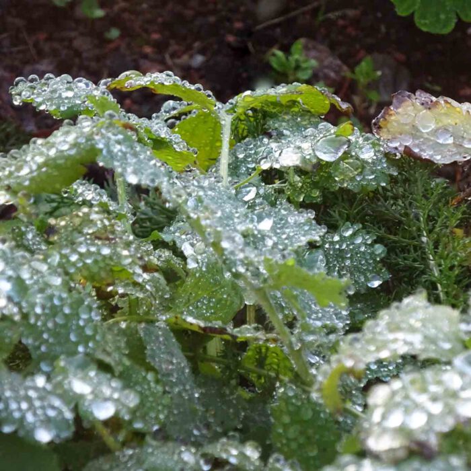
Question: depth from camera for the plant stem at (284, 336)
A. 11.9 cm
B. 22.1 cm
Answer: B

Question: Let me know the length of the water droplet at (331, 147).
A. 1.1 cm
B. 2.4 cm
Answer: A

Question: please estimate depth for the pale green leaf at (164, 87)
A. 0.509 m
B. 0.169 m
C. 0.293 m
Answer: C

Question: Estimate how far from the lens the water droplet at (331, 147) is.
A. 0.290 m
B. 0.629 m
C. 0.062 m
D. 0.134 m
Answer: A

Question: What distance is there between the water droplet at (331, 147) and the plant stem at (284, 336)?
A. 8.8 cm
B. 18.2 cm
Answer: A

